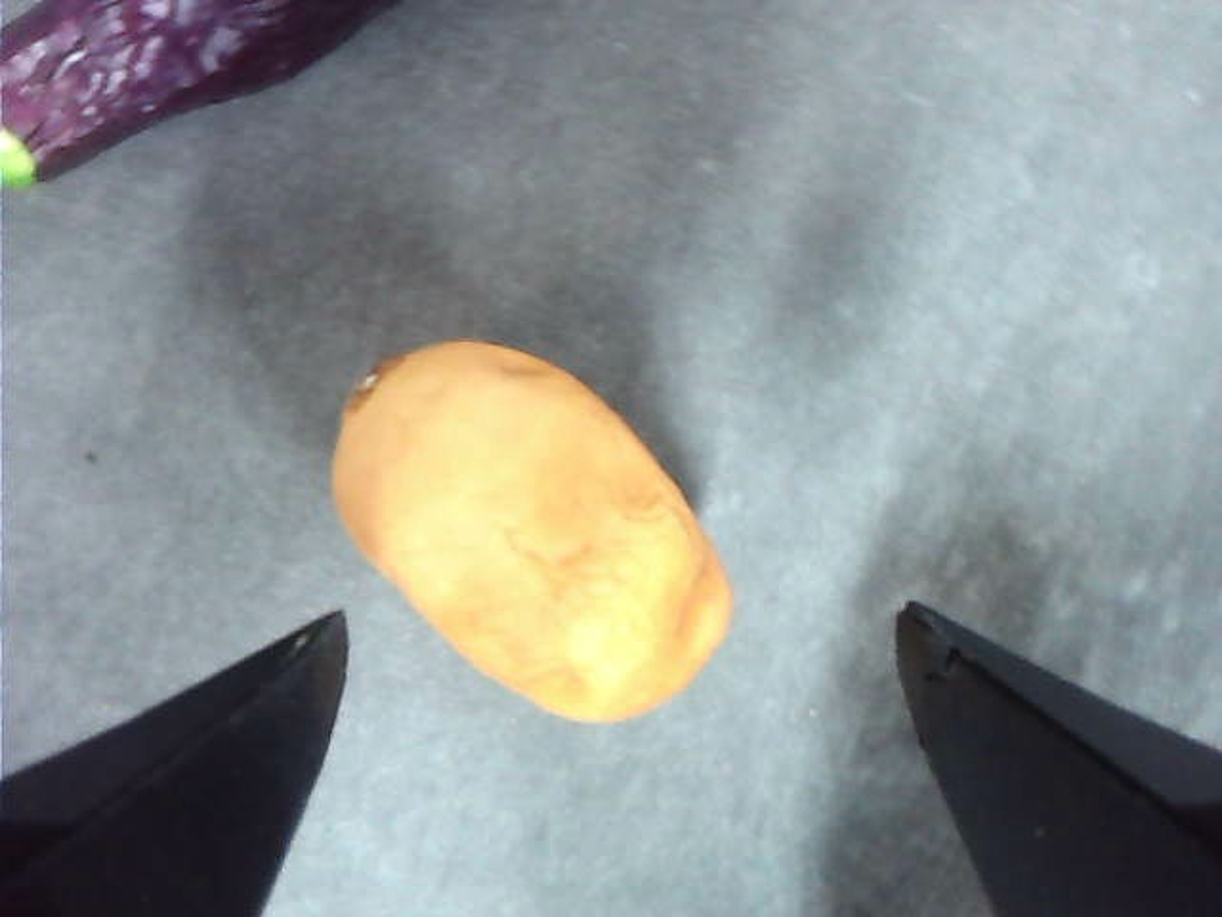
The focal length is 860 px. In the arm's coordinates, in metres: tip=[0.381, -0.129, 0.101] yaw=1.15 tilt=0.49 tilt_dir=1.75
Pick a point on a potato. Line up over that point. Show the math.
Potato: at (527, 530)
Spot straight below the gripper: (558, 591)
Error right in the image ~ -0.007 m
Error up in the image ~ 0.012 m
Image right, in the arm's axes = (cos(yaw), sin(yaw)) = (cos(1.15), sin(1.15)) = (0.408, 0.913)
Image up, in the arm's axes = (-sin(yaw), cos(yaw)) = (-0.913, 0.408)
Move = error right * image right + error up * image up = -0.007 * (0.408, 0.913) + 0.012 * (-0.913, 0.408) = (-0.014, -0.001) m
New position = tip + move = (0.381, -0.129) + (-0.014, -0.001) = (0.367, -0.130) m
Length of the move = sqrt((-0.014)**2 + (-0.001)**2) = 0.014 m
Lined up to begin with (within 0.02 m)? 0.014 < 0.02, so yes
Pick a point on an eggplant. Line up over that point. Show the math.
Eggplant: at (151, 67)
Spot straight below the gripper: (558, 591)
Error right in the image ~ -0.065 m
Error up in the image ~ 0.094 m
Image right, in the arm's axes = (cos(yaw), sin(yaw)) = (cos(1.15), sin(1.15)) = (0.408, 0.913)
Image up, in the arm's axes = (-sin(yaw), cos(yaw)) = (-0.913, 0.408)
Move = error right * image right + error up * image up = -0.065 * (0.408, 0.913) + 0.094 * (-0.913, 0.408) = (-0.112, -0.021) m
New position = tip + move = (0.381, -0.129) + (-0.112, -0.021) = (0.269, -0.150) m
Length of the move = sqrt((-0.112)**2 + (-0.021)**2) = 0.114 m
Lined up to begin with (within 0.02 m)? 0.114 >= 0.02, so no
